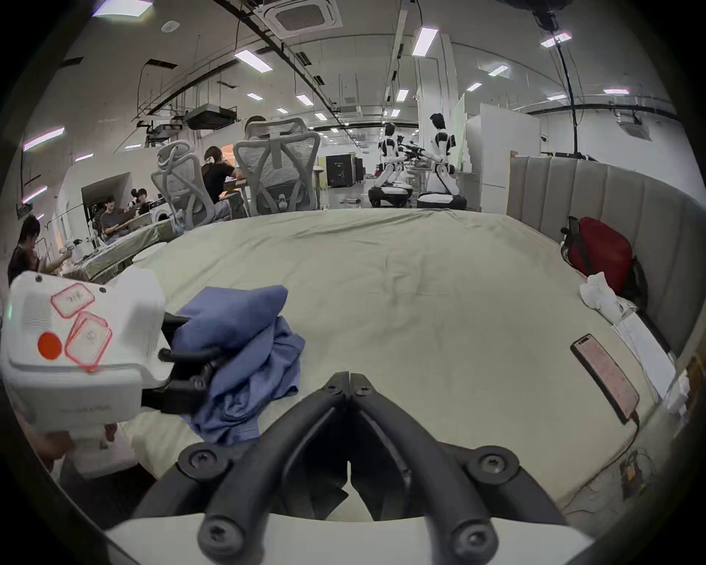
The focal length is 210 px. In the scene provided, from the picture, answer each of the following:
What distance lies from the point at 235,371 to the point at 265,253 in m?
0.45

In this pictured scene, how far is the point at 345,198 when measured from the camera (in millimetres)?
4706

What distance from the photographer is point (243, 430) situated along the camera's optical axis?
14.2 centimetres

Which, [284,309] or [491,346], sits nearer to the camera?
[491,346]

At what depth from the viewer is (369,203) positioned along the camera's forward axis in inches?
150.51

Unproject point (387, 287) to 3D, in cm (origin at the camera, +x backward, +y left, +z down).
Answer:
(-37.0, -6.2, 0.9)

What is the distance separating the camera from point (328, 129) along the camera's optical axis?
20.610ft

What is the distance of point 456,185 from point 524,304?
2.92 metres

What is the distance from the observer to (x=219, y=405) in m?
0.14

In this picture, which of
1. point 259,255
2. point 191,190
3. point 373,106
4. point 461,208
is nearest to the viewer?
point 259,255

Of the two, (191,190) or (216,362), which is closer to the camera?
(216,362)

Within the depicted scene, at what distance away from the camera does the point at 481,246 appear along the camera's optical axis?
1.758 ft

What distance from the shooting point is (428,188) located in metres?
3.39

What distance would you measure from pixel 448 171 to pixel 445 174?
0.187 feet

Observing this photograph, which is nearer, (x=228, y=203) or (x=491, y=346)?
(x=491, y=346)

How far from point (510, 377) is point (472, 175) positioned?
354.2cm

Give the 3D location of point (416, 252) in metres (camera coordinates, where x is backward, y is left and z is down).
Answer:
(-0.505, -0.157, -0.076)

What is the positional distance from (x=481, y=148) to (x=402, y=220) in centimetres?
270.5

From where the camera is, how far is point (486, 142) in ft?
6.76

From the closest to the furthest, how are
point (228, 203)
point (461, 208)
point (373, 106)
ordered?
1. point (228, 203)
2. point (461, 208)
3. point (373, 106)

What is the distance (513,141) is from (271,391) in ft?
11.60

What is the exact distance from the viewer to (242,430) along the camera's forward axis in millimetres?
142

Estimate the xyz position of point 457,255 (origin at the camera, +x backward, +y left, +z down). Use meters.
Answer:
(-0.482, -0.262, -0.070)
